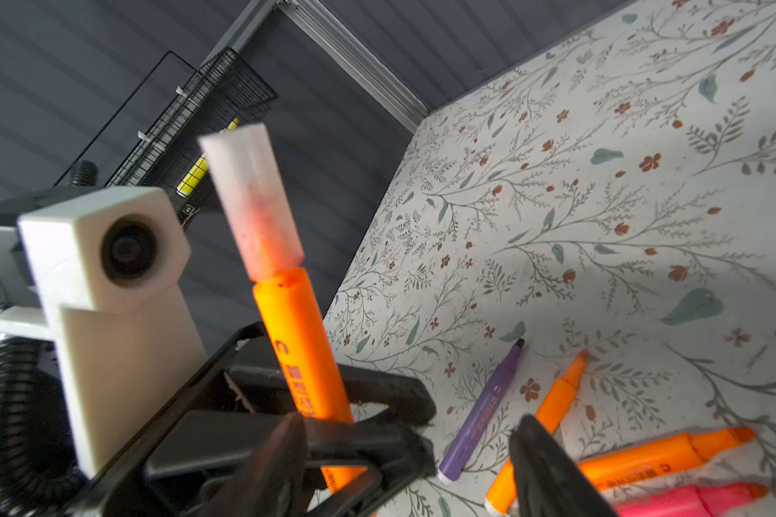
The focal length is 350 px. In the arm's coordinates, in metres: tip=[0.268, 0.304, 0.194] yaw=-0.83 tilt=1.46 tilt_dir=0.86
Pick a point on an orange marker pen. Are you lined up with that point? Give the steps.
Orange marker pen: pixel (678, 454)
Where the gripper would land if lowered straight down: (421, 442)
Gap right in the image ≈ 0.027 m
Gap up in the image ≈ 0.035 m, ignoring height (the point only appears below the landing spot because of the viewpoint)
Image right, in the arm's axes = (cos(yaw), sin(yaw)) = (cos(-0.83), sin(-0.83)) = (0.675, -0.738)
Image up, in the arm's axes = (-sin(yaw), cos(yaw)) = (0.738, 0.675)
Move = gap right × image right + gap up × image up = 0.027 × (0.675, -0.738) + 0.035 × (0.738, 0.675) = (0.044, 0.004) m
New position = tip + move = (0.268, 0.304) + (0.044, 0.004) = (0.312, 0.308) m
Distance to move = √(0.044² + 0.004²) = 0.044 m
Lined up (within 0.02 m)? 0.044 ≥ 0.02, so no
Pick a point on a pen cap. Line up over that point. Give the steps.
Pen cap: pixel (240, 152)
Where the gripper would land if lowered straight down: (421, 442)
Gap right in the image ≈ 0.018 m, ignoring height (the point only appears left of the landing spot because of the viewpoint)
Gap up in the image ≈ 0.032 m
Image right, in the arm's axes = (cos(yaw), sin(yaw)) = (cos(-0.83), sin(-0.83)) = (0.675, -0.738)
Image up, in the arm's axes = (-sin(yaw), cos(yaw)) = (0.738, 0.675)
Move = gap right × image right + gap up × image up = 0.018 × (0.675, -0.738) + 0.032 × (0.738, 0.675) = (0.036, 0.008) m
New position = tip + move = (0.268, 0.304) + (0.036, 0.008) = (0.304, 0.312) m
Distance to move = √(0.036² + 0.008²) = 0.037 m
Lined up before the move (within 0.02 m)? 0.037 ≥ 0.02, so no
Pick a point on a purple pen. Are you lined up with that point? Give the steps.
Purple pen: pixel (471, 432)
Where the gripper would land if lowered straight down: (421, 442)
Gap right in the image ≈ -0.103 m, ignoring height (the point only appears right of the landing spot because of the viewpoint)
Gap up in the image ≈ 0.092 m
Image right, in the arm's axes = (cos(yaw), sin(yaw)) = (cos(-0.83), sin(-0.83)) = (0.675, -0.738)
Image up, in the arm's axes = (-sin(yaw), cos(yaw)) = (0.738, 0.675)
Move = gap right × image right + gap up × image up = -0.103 × (0.675, -0.738) + 0.092 × (0.738, 0.675) = (-0.002, 0.138) m
New position = tip + move = (0.268, 0.304) + (-0.002, 0.138) = (0.266, 0.442) m
Distance to move = √((-0.002)² + 0.138²) = 0.138 m
Lined up (within 0.02 m)? 0.138 ≥ 0.02, so no
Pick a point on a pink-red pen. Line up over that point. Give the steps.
Pink-red pen: pixel (685, 508)
Where the gripper would land if lowered straight down: (421, 442)
Gap right in the image ≈ 0.017 m
Gap up in the image ≈ 0.016 m, ignoring height (the point only appears below the landing spot because of the viewpoint)
Image right, in the arm's axes = (cos(yaw), sin(yaw)) = (cos(-0.83), sin(-0.83)) = (0.675, -0.738)
Image up, in the arm's axes = (-sin(yaw), cos(yaw)) = (0.738, 0.675)
Move = gap right × image right + gap up × image up = 0.017 × (0.675, -0.738) + 0.016 × (0.738, 0.675) = (0.023, -0.002) m
New position = tip + move = (0.268, 0.304) + (0.023, -0.002) = (0.291, 0.302) m
Distance to move = √(0.023² + (-0.002)²) = 0.023 m
Lined up before the move (within 0.02 m)? 0.023 ≥ 0.02, so no
